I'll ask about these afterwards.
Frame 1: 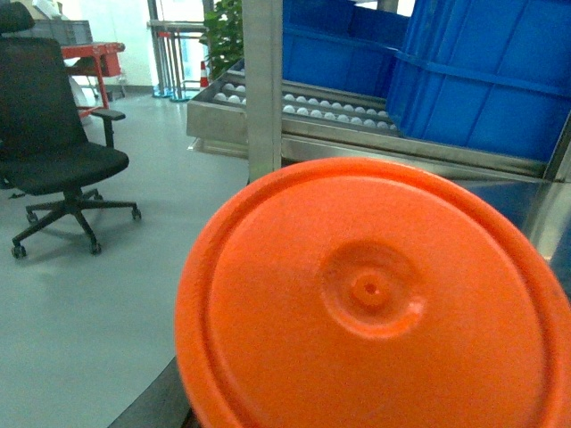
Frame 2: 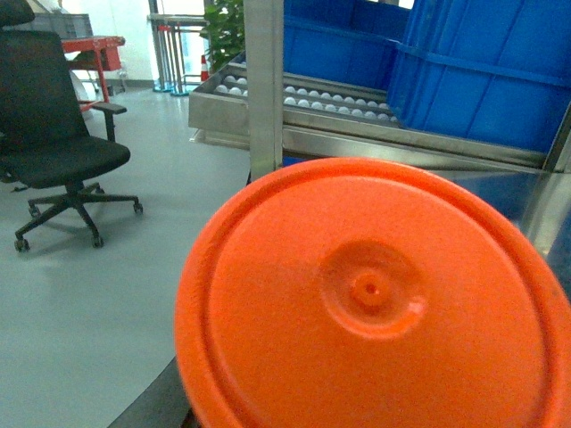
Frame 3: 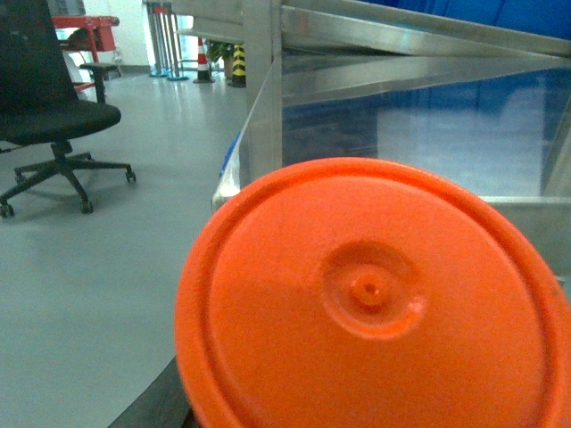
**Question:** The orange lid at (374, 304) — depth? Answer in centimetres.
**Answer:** 6.7 cm.

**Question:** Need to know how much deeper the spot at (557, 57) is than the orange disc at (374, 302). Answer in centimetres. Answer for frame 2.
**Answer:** 63.6 cm.

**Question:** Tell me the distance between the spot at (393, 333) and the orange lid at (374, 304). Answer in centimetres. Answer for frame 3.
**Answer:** 0.6 cm.

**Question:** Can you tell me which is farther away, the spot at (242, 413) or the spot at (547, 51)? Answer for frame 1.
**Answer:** The spot at (547, 51).

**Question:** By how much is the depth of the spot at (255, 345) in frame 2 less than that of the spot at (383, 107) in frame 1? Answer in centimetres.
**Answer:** 106.4 cm.

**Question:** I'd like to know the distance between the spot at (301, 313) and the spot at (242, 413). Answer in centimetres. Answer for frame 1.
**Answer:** 2.3 cm.

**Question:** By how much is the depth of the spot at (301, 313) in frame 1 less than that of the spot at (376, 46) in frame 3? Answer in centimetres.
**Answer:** 58.1 cm.

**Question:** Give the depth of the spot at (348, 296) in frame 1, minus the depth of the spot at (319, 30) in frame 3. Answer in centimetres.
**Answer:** -56.9 cm.

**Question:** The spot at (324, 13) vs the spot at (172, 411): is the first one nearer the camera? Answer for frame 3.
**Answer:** No.

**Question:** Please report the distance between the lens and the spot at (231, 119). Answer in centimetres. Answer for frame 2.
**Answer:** 73.9 cm.

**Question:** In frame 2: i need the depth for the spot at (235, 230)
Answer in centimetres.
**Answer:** 8.5 cm.

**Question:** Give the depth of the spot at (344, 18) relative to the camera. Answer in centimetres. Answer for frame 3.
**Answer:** 64.4 cm.

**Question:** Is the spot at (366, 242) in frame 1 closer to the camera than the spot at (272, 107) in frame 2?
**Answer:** Yes.

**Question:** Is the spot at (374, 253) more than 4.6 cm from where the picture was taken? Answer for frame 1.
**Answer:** Yes.

